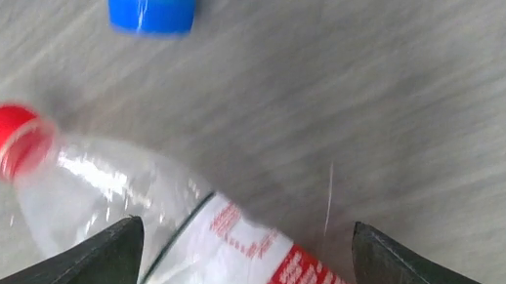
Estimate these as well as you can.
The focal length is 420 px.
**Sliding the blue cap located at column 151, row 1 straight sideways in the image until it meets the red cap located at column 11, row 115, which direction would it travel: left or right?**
left

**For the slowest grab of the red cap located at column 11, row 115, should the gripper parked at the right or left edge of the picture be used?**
right

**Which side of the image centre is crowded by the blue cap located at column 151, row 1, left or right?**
left

